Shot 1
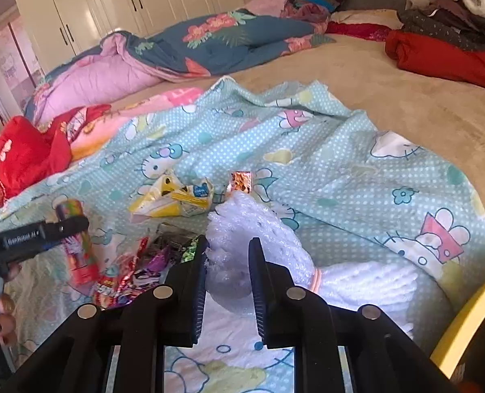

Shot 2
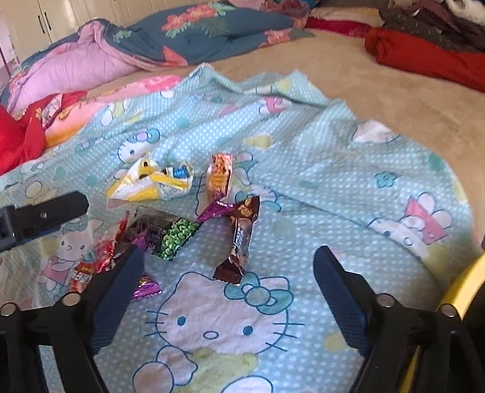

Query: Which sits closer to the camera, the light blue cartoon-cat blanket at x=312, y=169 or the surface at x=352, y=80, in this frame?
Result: light blue cartoon-cat blanket at x=312, y=169
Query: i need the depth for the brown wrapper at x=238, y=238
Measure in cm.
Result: 19.2
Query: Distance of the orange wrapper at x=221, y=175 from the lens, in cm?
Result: 24.6
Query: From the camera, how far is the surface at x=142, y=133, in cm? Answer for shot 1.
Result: 44.6
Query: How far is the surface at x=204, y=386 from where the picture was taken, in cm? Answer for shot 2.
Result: 12.4
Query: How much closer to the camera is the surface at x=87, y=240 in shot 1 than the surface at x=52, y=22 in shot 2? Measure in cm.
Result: 120.4
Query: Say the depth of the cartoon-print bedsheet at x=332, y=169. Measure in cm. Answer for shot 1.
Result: 25.9
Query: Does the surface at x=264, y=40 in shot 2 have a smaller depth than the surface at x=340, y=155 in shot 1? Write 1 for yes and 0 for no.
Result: 0
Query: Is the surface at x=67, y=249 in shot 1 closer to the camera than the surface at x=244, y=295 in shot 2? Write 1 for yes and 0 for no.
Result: 0
